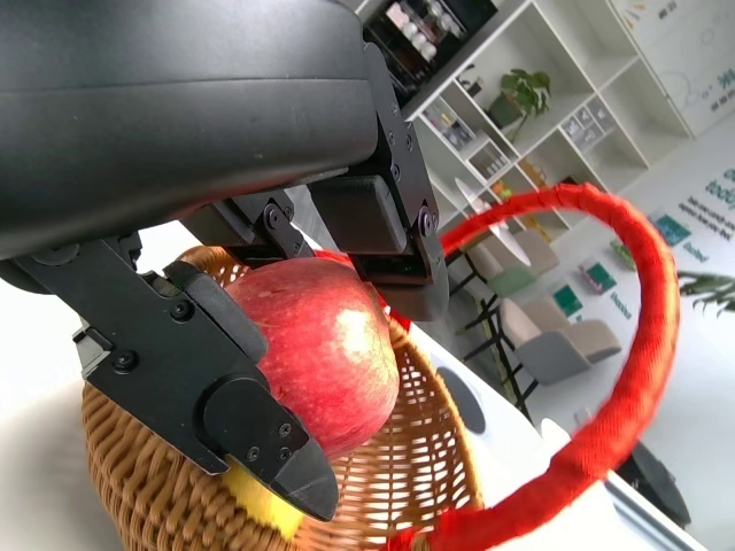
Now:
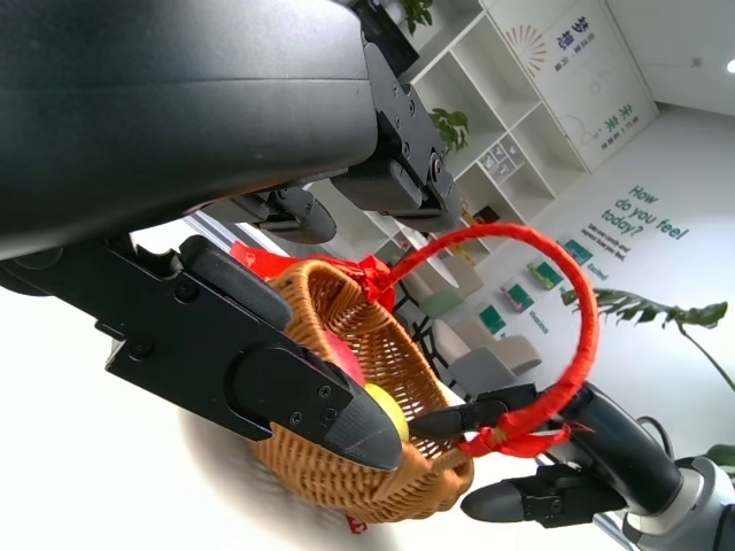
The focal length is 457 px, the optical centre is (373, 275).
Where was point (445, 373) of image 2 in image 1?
[511, 356]
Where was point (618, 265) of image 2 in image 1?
[722, 246]
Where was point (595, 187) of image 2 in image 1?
[699, 155]
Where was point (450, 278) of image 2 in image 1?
[522, 254]
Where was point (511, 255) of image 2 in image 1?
[593, 231]
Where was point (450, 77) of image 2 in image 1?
[532, 32]
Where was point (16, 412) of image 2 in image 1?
out of view
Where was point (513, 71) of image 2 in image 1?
[607, 22]
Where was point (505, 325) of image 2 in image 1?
[582, 307]
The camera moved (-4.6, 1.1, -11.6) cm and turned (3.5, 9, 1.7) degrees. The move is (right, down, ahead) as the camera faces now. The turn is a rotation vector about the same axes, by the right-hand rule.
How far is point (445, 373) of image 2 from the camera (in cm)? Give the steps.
Same point in image 1: (511, 356)
Lens distortion: small
Without the rotation = (511, 356) rotated by (-3.5, -9, -1.7) degrees = (439, 379)
Shift in x = 439 − 445 = -6 px, too small to triangulate
Estimated depth ≈ 340.2 cm
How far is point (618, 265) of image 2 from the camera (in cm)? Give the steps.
Same point in image 1: (722, 246)
Lens distortion: small
Without the rotation = (722, 246) rotated by (-3.5, -9, -1.7) degrees = (619, 267)
Shift in y = 267 − 265 = 2 px, too small to triangulate
Estimated depth ≈ 321.8 cm
